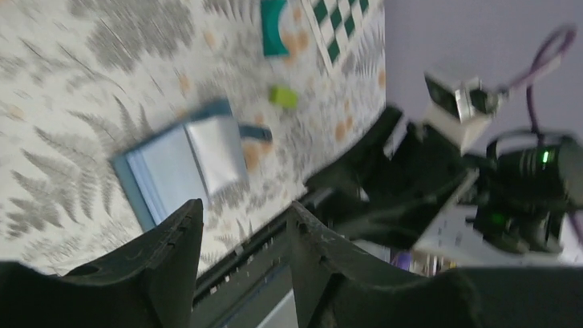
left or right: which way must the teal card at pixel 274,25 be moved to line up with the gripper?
left
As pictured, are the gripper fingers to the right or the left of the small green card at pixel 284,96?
left
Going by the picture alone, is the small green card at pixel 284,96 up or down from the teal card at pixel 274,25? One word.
down
